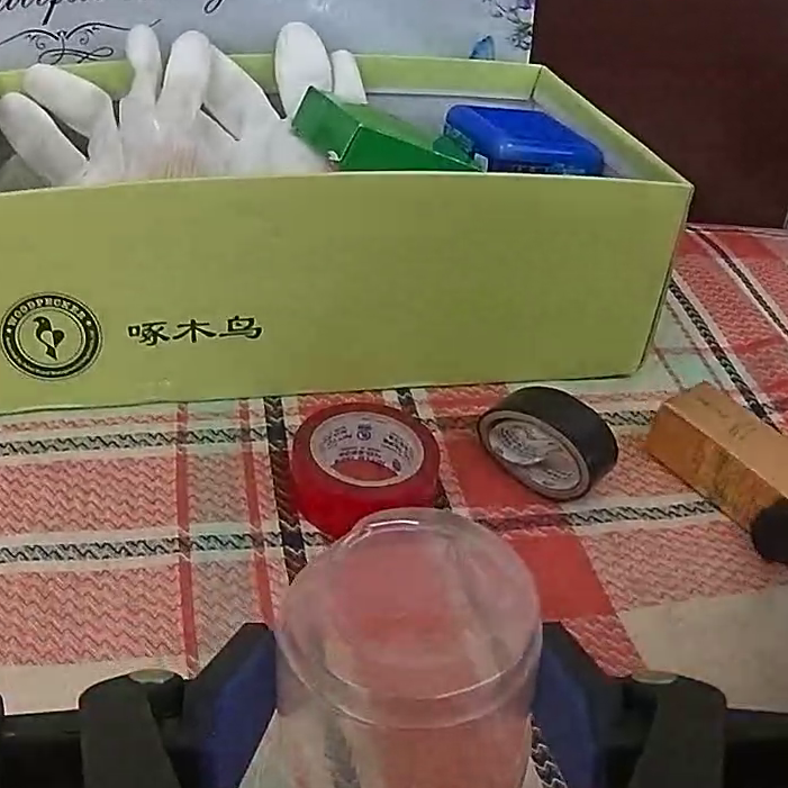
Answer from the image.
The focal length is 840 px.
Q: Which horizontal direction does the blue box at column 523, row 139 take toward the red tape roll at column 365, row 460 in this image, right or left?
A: Left
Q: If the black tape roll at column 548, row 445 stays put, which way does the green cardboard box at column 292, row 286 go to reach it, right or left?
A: Right
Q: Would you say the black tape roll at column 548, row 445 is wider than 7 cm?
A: No
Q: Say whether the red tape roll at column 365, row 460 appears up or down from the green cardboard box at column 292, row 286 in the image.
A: Down
